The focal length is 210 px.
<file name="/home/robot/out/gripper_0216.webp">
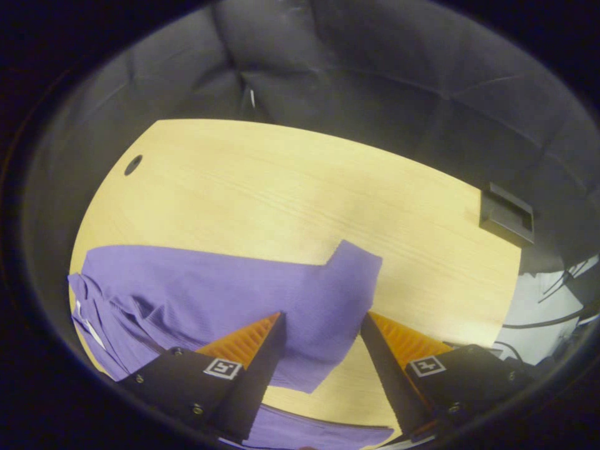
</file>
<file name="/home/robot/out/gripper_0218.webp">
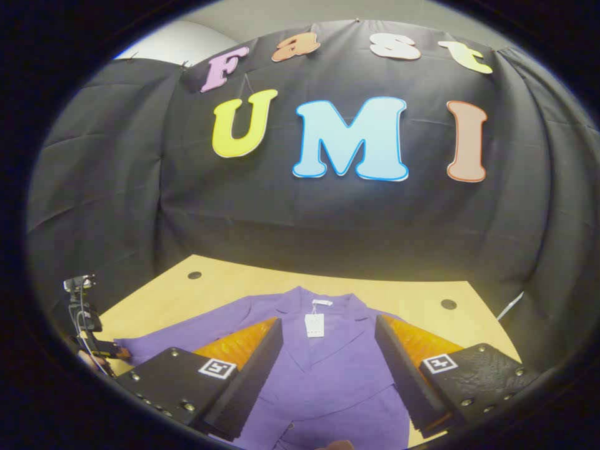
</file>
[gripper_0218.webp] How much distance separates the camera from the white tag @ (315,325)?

It's 15.8 inches away.

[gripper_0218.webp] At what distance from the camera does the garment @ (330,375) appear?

10.2 inches, roughly.

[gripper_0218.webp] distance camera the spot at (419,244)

I'd say 21.4 inches.

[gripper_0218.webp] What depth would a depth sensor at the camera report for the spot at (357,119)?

I'd say 19.9 inches.

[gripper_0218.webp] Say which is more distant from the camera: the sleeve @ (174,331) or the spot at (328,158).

I'd go with the spot at (328,158).

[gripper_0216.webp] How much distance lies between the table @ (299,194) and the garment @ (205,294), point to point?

approx 4.9 inches

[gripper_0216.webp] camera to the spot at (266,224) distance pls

Approximately 6.4 inches.

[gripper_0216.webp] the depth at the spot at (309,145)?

7.4 inches.

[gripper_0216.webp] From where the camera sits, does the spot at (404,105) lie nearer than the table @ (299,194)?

no

